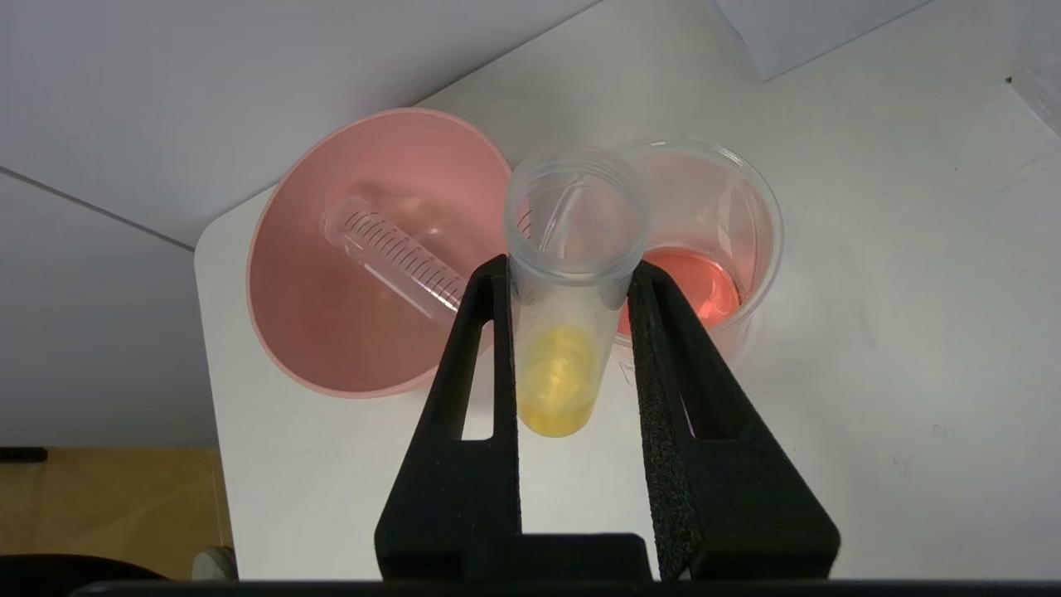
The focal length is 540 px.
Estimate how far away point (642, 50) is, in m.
0.34
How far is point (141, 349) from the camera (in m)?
0.52
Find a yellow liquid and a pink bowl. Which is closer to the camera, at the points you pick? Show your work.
Yellow liquid: pixel (558, 366), depth ≈ 13.9 cm
Pink bowl: pixel (410, 158), depth ≈ 30.3 cm
Depths: 13.9 < 30.3
Closer: yellow liquid
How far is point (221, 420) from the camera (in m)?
0.35
